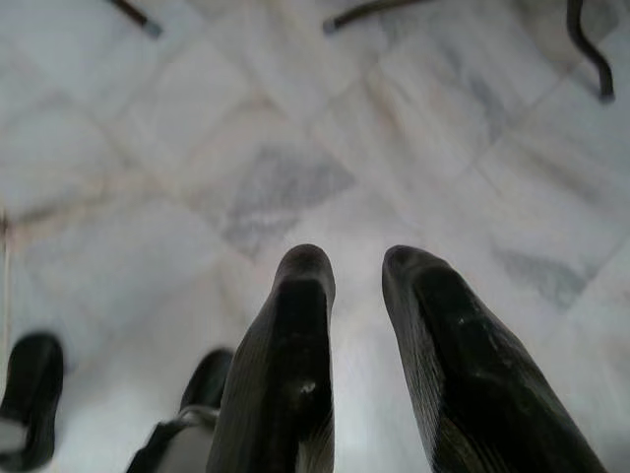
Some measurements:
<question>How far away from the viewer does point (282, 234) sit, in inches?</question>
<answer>Around 27.8 in.</answer>
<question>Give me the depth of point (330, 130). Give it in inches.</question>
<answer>30.3 in or so.</answer>
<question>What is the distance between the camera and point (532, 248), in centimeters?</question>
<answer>Point (532, 248) sits about 80.4 cm away.</answer>
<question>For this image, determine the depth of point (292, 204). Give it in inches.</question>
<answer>It's 28.4 in away.</answer>
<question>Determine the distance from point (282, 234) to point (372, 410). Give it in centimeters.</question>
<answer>My estimate is 33.4 cm.</answer>
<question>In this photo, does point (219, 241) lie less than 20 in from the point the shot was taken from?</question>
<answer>no</answer>
